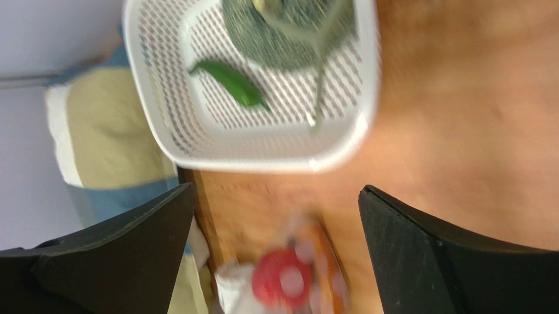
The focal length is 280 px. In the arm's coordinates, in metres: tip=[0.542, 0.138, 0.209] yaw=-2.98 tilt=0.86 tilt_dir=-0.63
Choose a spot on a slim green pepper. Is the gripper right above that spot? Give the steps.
Slim green pepper: pixel (229, 83)
Where the gripper would land: (393, 128)
Offset right in the image ≈ -0.193 m
Offset up in the image ≈ 0.041 m
Image right, in the arm's axes = (cos(yaw), sin(yaw)) = (cos(-2.98), sin(-2.98)) = (-0.987, -0.161)
Image up, in the arm's axes = (-sin(yaw), cos(yaw)) = (0.161, -0.987)
Move = offset right * image right + offset up * image up = -0.193 * (-0.987, -0.161) + 0.041 * (0.161, -0.987) = (0.197, -0.009) m
Target = tip + move = (0.542, 0.138) + (0.197, -0.009) = (0.739, 0.129) m
Length of the move = sqrt(0.197^2 + (-0.009)^2) = 0.197 m
Lined up (within 0.02 m)? 0.197 >= 0.02, so no
